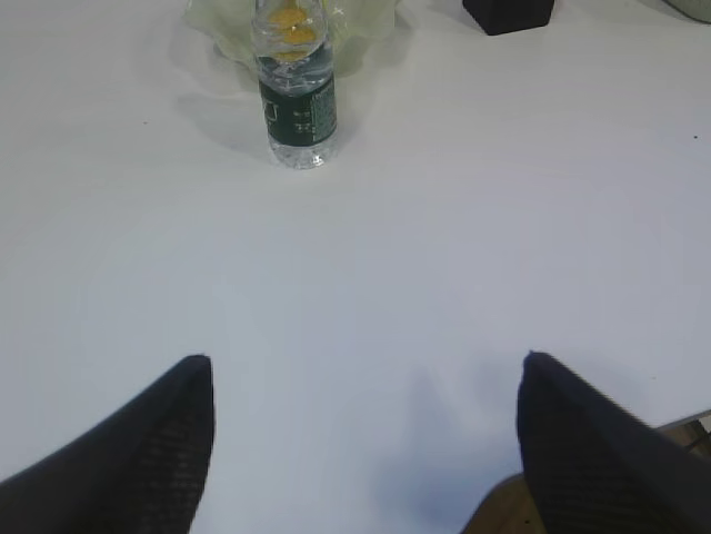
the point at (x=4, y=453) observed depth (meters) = 0.329
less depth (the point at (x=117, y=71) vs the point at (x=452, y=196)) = point at (x=452, y=196)
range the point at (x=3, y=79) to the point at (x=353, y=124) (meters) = 0.359
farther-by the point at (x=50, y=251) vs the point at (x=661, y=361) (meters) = 0.062
